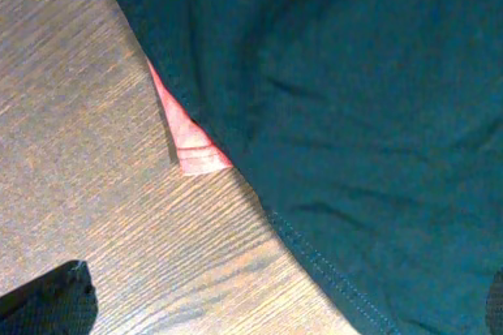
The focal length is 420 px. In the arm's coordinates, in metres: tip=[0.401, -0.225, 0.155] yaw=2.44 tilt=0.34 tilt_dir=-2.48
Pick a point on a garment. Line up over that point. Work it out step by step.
Garment: at (431, 55)
Where the gripper would land: (272, 166)
Gap right in the image ≈ 0.088 m
Gap up in the image ≈ 0.064 m
Image right, in the arm's axes = (cos(yaw), sin(yaw)) = (cos(2.44), sin(2.44)) = (-0.764, 0.645)
Image up, in the arm's axes = (-sin(yaw), cos(yaw)) = (-0.645, -0.764)
Move = gap right · image right + gap up · image up = 0.088 · (-0.764, 0.645) + 0.064 · (-0.645, -0.764) = (-0.109, 0.008) m
New position = tip + move = (0.401, -0.225) + (-0.109, 0.008) = (0.292, -0.217) m
Distance to move = √((-0.109)² + 0.008²) = 0.109 m
Already lined up (within 0.02 m)? 0.109 ≥ 0.02, so no
